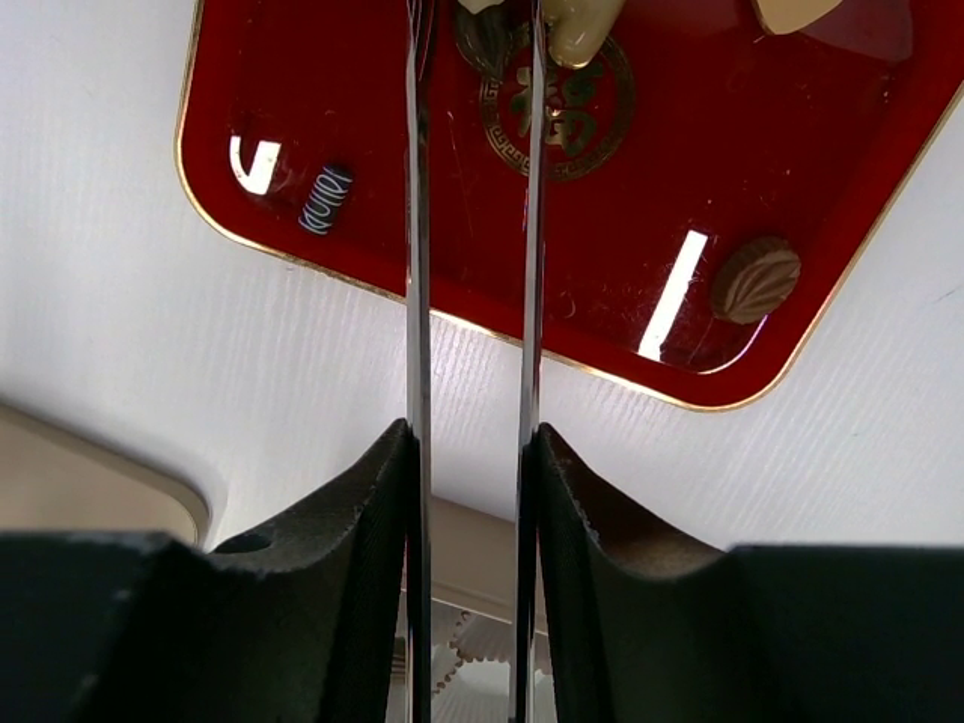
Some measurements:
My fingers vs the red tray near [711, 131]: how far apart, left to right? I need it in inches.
Roughly 3.3 in right.
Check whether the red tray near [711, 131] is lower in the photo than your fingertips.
No.
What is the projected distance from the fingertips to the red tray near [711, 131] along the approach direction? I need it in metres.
Approx. 0.117 m.
